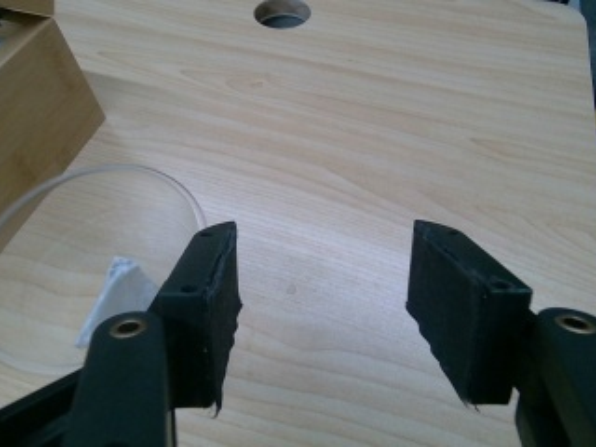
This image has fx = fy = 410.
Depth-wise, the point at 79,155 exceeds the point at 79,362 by 7.1 centimeters.
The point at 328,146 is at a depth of 26.9 centimeters.
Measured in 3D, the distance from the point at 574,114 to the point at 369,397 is 24.3 centimeters.
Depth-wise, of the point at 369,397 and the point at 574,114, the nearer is the point at 369,397.
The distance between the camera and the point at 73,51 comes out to 32.2 centimeters.
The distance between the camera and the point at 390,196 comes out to 24.8 centimeters.
